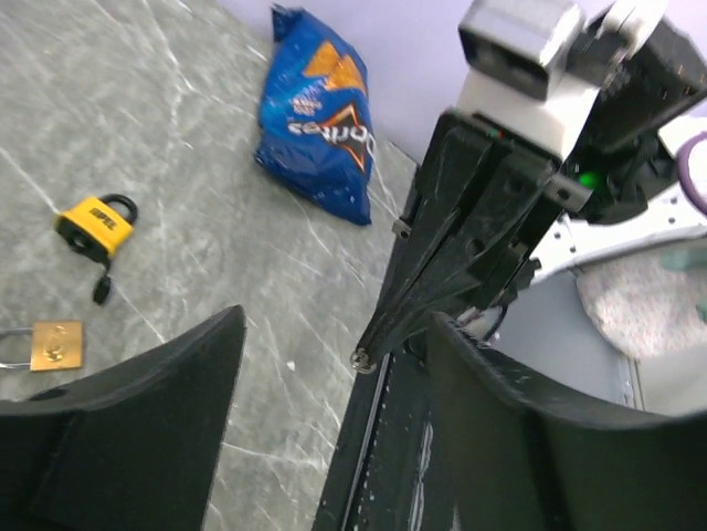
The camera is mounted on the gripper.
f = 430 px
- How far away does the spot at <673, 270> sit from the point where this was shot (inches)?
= 28.9
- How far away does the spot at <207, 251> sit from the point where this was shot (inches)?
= 16.9
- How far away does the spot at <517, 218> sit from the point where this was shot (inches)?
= 7.7
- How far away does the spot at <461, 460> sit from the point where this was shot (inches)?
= 4.0
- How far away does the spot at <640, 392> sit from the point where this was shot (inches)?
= 32.3
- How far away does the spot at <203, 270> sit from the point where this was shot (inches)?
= 16.5
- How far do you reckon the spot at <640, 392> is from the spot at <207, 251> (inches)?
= 33.0
